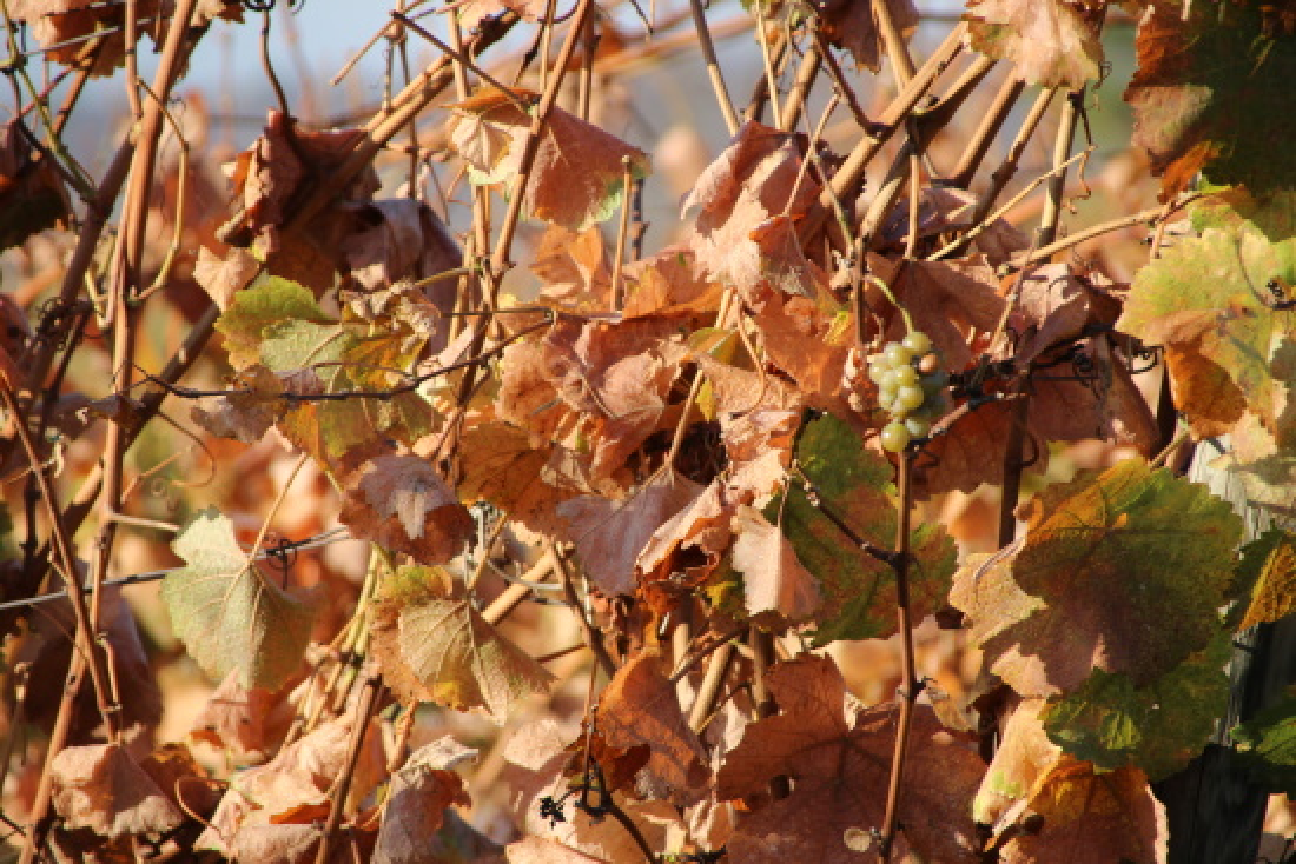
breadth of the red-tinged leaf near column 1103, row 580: 13 centimeters
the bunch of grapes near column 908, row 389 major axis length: 5 centimeters
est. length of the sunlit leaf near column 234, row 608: 10 centimeters
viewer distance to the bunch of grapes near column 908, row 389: 80 centimeters
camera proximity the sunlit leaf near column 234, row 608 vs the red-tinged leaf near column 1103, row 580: the red-tinged leaf
